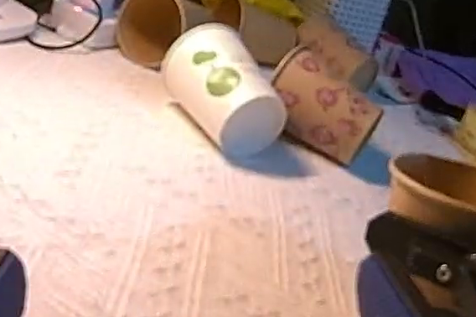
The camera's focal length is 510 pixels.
longest extent of the cup at column 211, row 76	104 mm
the cup at column 211, row 76 grip opening	58 mm
deeper object, the white woven basket vs the cup at column 211, row 76	the white woven basket
